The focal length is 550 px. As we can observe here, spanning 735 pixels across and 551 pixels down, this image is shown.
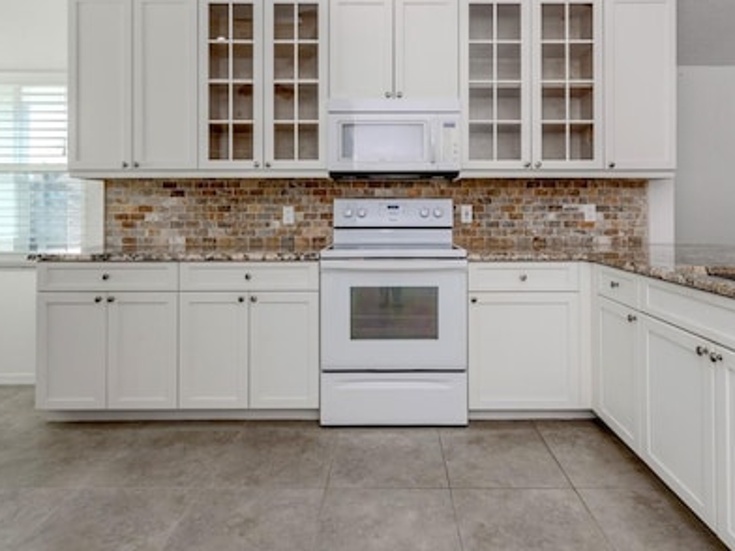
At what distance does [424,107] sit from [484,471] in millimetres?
1900

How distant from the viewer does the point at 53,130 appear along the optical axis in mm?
3965

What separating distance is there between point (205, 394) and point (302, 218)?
46.1 inches

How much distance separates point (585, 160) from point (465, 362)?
138cm

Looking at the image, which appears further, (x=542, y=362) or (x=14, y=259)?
(x=14, y=259)

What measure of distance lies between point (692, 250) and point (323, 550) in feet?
7.78

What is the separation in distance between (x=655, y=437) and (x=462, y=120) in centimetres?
191

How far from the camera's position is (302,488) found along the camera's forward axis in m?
2.33

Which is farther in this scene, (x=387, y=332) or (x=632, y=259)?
(x=387, y=332)

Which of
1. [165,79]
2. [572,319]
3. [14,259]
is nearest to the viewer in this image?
[572,319]

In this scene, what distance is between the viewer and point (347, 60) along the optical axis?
10.3 ft

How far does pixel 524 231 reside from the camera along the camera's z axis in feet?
11.1

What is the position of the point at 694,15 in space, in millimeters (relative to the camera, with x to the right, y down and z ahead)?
(2323, -1846, 3438)

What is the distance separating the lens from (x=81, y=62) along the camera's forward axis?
331cm

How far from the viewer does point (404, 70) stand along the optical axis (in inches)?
122

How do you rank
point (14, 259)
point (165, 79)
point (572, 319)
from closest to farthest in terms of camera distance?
point (572, 319), point (165, 79), point (14, 259)

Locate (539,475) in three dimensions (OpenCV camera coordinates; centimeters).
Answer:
(74, 84, 229)

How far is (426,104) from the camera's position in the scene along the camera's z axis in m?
2.99

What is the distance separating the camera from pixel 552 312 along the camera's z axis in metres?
2.79

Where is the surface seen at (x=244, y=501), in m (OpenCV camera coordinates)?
(-0.44, 0.86, 2.27)

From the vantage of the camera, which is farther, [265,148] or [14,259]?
[14,259]

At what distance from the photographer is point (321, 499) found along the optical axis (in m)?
2.23

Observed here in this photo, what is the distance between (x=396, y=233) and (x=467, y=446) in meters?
1.27
